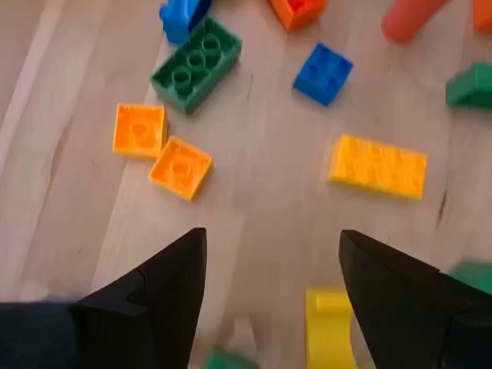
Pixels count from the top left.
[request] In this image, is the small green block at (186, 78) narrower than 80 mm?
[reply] Yes.
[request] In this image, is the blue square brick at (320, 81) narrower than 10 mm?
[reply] No.
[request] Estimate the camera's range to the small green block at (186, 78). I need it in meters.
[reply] 0.235 m.
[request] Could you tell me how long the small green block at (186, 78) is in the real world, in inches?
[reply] 2.6 in.
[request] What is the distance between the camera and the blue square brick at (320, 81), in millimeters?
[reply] 235 mm.
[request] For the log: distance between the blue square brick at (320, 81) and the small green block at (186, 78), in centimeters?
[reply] 9.5 cm.
